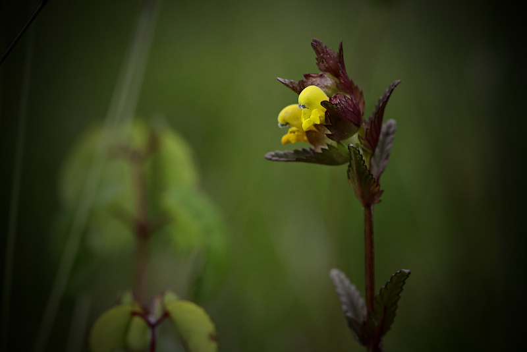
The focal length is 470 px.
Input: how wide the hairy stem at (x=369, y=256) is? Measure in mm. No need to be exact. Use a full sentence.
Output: The true width of the hairy stem at (x=369, y=256) is 2 mm.
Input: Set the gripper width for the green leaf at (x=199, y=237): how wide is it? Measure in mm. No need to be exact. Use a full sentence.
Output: The estimated width of the green leaf at (x=199, y=237) is 19 mm.
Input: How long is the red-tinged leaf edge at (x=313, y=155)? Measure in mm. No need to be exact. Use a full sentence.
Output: The length of the red-tinged leaf edge at (x=313, y=155) is about 21 mm.
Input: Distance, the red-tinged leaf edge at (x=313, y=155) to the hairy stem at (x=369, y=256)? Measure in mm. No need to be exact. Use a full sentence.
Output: The segment joining the red-tinged leaf edge at (x=313, y=155) and the hairy stem at (x=369, y=256) has a length of 29 mm.
